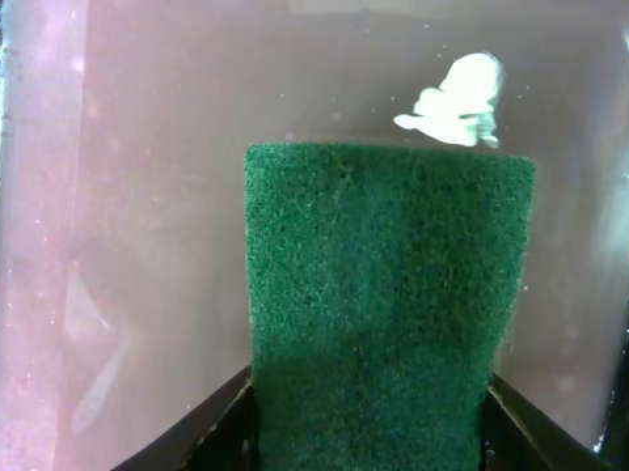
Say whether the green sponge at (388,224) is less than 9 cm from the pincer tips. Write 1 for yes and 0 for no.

1

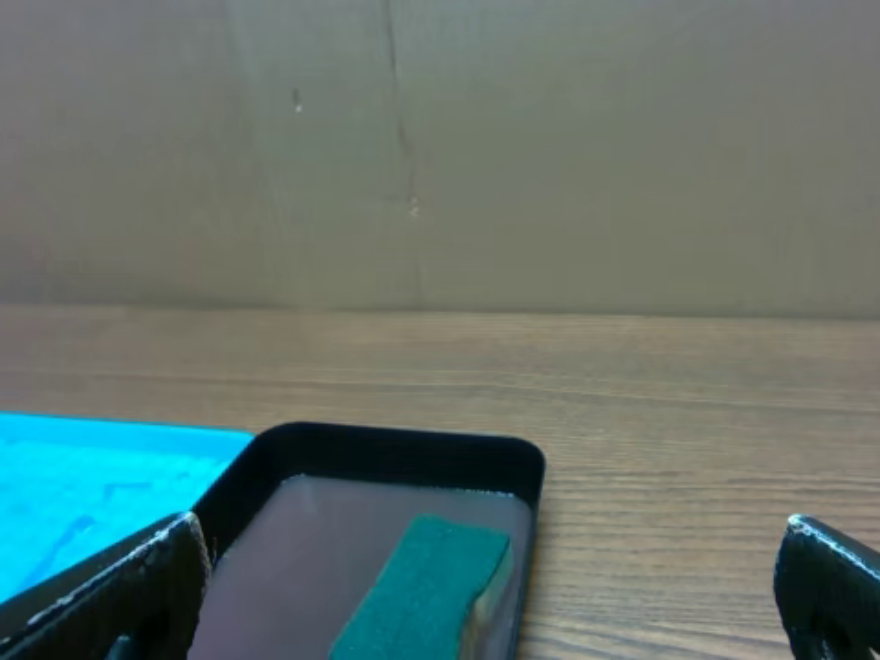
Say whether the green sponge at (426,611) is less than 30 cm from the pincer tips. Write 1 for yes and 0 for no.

1

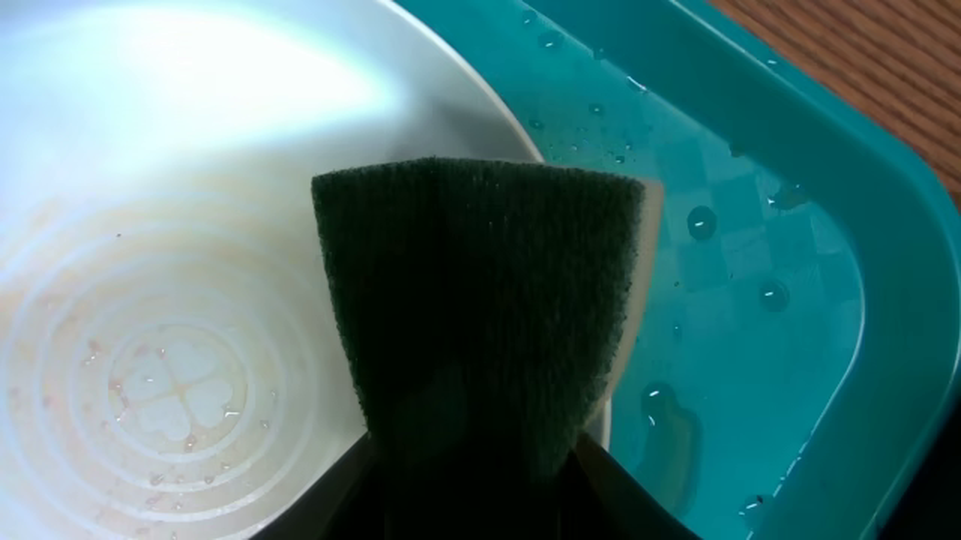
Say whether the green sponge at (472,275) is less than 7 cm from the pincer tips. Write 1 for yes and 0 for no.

1

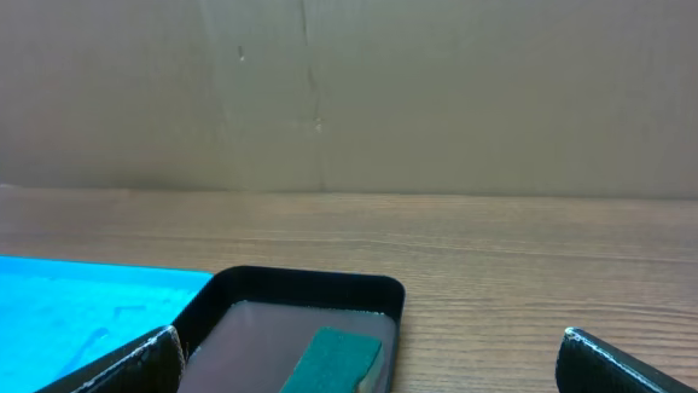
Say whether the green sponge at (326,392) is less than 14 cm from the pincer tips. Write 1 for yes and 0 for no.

0

